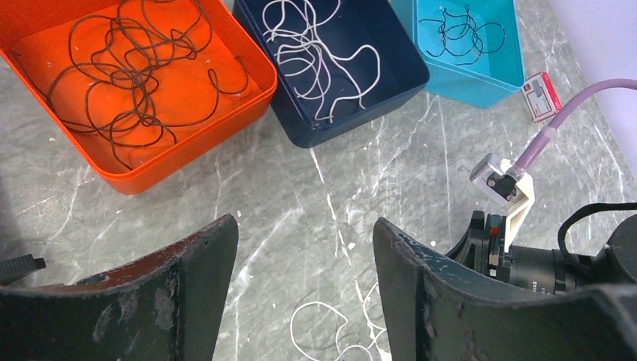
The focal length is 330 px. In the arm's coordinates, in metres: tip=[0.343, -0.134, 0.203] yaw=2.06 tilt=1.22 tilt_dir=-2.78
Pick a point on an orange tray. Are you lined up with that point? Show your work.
Orange tray: pixel (36, 20)
Where the gripper would land if it went straight down: (245, 255)
Gap right in the image ≈ -0.209 m
Gap up in the image ≈ 0.201 m
Image right, in the arm's axes = (cos(yaw), sin(yaw)) = (cos(2.06), sin(2.06)) = (-0.470, 0.883)
Image up, in the arm's axes = (-sin(yaw), cos(yaw)) = (-0.883, -0.470)
Move = gap right × image right + gap up × image up = -0.209 × (-0.470, 0.883) + 0.201 × (-0.883, -0.470) = (-0.079, -0.279) m
Target = tip + move = (0.343, -0.134) + (-0.079, -0.279) = (0.264, -0.413) m
Distance to move = √((-0.079)² + (-0.279)²) = 0.290 m
Lined up (within 0.02 m)? 0.290 ≥ 0.02, so no
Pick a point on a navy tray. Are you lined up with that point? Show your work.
Navy tray: pixel (363, 24)
Where the gripper would land if it went straight down: (245, 255)
Gap right in the image ≈ 0.135 m
Gap up in the image ≈ 0.317 m
Image right, in the arm's axes = (cos(yaw), sin(yaw)) = (cos(2.06), sin(2.06)) = (-0.470, 0.883)
Image up, in the arm's axes = (-sin(yaw), cos(yaw)) = (-0.883, -0.470)
Move = gap right × image right + gap up × image up = 0.135 × (-0.470, 0.883) + 0.317 × (-0.883, -0.470) = (-0.343, -0.030) m
Target = tip + move = (0.343, -0.134) + (-0.343, -0.030) = (0.000, -0.164) m
Distance to move = √((-0.343)² + (-0.030)²) = 0.344 m
Lined up (within 0.02 m)? 0.344 ≥ 0.02, so no
